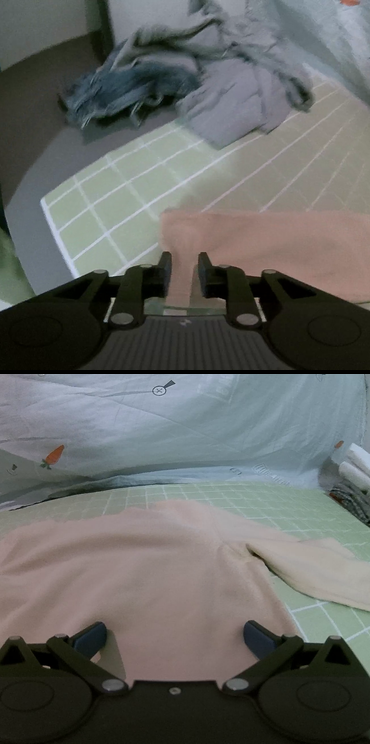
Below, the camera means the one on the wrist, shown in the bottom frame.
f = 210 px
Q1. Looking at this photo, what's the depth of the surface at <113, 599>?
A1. Estimated at 6.0 inches.

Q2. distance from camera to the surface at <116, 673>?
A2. The camera is 4.6 inches from the surface at <116, 673>.

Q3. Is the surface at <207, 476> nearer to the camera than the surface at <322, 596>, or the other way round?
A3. The surface at <322, 596> is closer to the camera.

